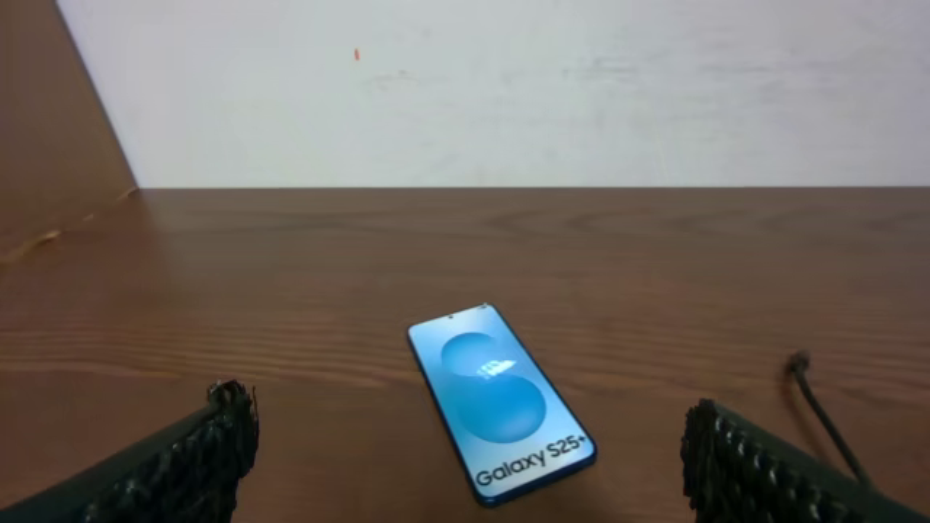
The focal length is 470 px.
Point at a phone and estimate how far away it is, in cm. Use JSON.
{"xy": [520, 438], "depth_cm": 28.0}
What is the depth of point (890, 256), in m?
0.431
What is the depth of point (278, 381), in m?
0.337
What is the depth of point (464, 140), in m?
0.595
